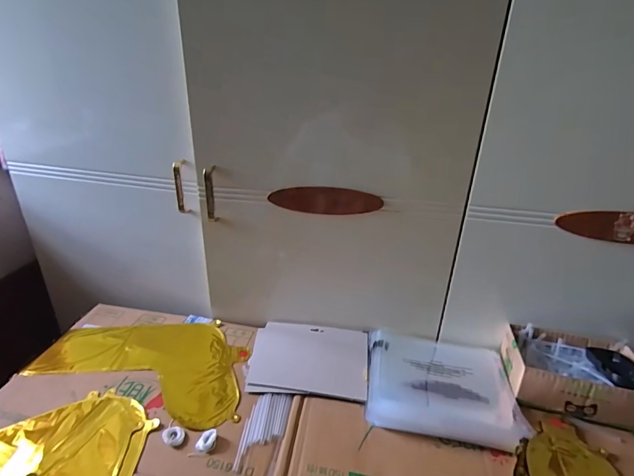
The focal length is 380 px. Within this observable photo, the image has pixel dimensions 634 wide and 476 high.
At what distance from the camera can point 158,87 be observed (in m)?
1.454

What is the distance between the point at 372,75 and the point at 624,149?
0.481 m

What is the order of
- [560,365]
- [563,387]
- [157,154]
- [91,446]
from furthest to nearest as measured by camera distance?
[157,154], [560,365], [563,387], [91,446]

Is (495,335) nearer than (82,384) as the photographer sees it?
No

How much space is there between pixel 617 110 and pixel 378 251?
50.3 cm

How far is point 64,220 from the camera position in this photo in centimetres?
98.9

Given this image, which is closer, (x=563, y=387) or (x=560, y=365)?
(x=563, y=387)

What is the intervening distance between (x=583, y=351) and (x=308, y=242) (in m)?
0.521

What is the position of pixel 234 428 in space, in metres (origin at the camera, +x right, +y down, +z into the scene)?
(-0.124, 0.285, 0.562)

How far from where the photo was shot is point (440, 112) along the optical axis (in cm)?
75.0

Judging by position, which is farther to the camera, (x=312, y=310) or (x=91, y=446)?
(x=312, y=310)

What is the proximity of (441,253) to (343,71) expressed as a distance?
1.266ft

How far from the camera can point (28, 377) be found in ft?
2.124

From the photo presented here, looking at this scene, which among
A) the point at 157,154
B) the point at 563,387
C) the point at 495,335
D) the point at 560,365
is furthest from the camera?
the point at 157,154

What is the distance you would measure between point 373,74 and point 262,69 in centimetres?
21.8

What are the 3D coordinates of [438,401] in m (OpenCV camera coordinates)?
(0.190, 0.258, 0.612)

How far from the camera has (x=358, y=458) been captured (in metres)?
0.531

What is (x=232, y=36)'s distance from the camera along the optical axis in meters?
0.611

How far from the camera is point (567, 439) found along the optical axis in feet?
1.879

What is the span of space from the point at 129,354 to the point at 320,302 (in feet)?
1.240

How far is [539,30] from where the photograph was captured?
28.52 inches

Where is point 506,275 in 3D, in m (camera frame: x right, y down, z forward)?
(0.355, 0.070, 0.735)

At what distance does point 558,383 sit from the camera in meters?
0.601
